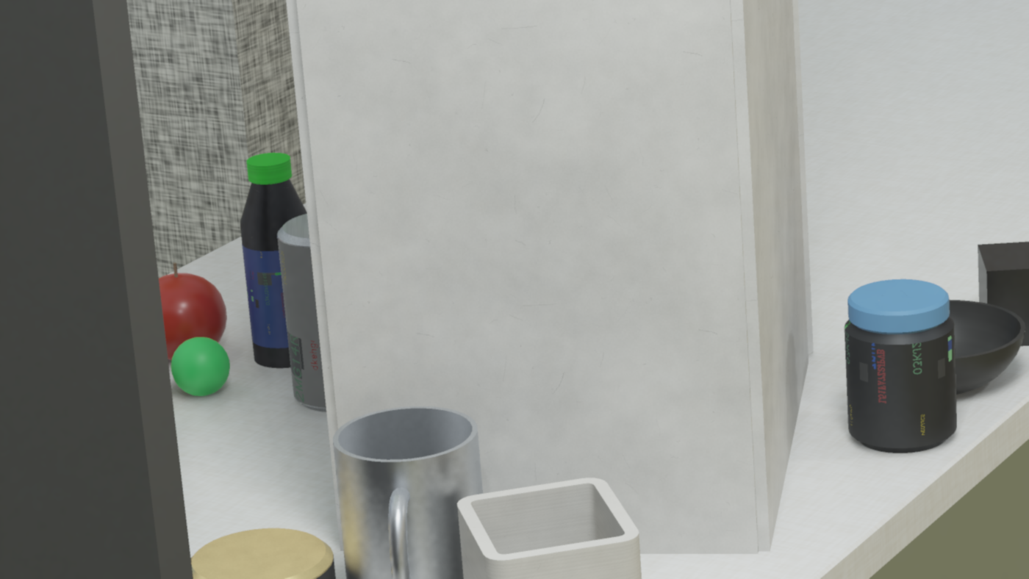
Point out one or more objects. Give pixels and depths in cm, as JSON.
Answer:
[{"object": "ball", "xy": [200, 366], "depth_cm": 218.4}]

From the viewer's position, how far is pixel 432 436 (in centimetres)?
187.0

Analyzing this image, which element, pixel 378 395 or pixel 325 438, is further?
pixel 325 438

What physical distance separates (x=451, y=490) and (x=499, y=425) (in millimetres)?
101

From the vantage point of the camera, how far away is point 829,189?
8.294 feet

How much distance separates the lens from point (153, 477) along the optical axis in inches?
51.62

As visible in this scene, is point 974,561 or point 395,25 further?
point 974,561

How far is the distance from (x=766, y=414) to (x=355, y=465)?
0.824 feet

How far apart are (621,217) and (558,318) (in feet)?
0.237

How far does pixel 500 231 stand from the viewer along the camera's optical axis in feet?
6.097

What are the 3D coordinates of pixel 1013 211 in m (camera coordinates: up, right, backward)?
(0.058, 0.375, -2.447)

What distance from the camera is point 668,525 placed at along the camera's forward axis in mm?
1905

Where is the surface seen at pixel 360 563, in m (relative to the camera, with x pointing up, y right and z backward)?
(-0.154, -0.086, -1.828)

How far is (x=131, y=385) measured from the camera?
4.255ft

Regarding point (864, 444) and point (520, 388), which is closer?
point (520, 388)

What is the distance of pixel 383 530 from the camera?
1.810 meters

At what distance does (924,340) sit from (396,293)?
0.342 meters

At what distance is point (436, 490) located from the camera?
180.3 cm
